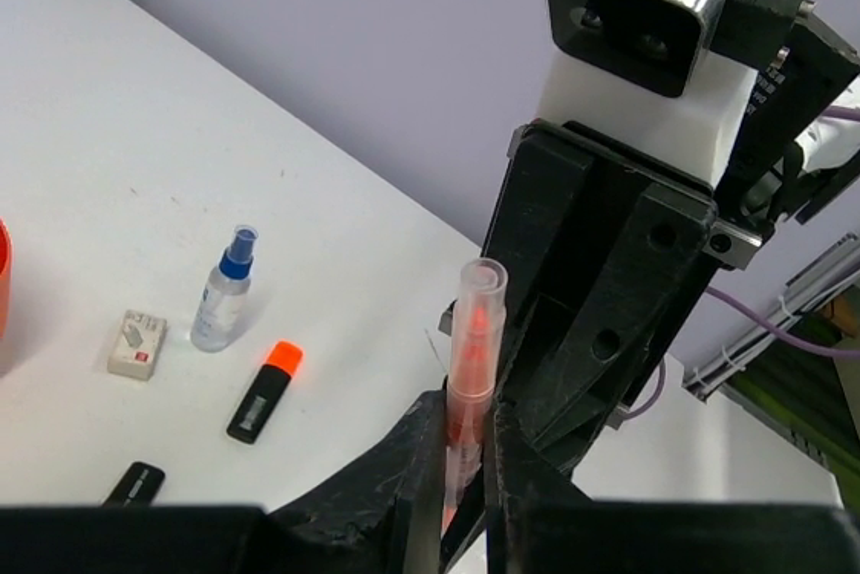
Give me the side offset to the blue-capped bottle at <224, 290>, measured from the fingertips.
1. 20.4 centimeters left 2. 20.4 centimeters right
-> 1.
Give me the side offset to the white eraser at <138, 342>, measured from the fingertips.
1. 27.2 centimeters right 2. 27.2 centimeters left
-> 2.
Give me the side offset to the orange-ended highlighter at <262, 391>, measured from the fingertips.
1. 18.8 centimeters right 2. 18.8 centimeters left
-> 2.
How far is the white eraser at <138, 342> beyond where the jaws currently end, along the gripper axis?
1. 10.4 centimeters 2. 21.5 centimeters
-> 2.
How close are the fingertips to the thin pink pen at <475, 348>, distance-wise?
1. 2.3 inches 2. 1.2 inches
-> 2.
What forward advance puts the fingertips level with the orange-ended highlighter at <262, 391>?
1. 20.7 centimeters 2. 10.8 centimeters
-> 1.
